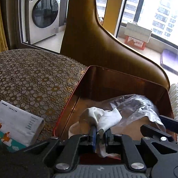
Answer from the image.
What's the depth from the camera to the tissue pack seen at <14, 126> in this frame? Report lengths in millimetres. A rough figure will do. 191 millimetres
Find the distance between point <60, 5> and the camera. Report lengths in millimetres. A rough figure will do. 1730 millimetres
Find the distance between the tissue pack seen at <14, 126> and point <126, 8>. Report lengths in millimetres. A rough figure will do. 2370 millimetres
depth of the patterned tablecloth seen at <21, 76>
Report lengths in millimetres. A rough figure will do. 323 millimetres
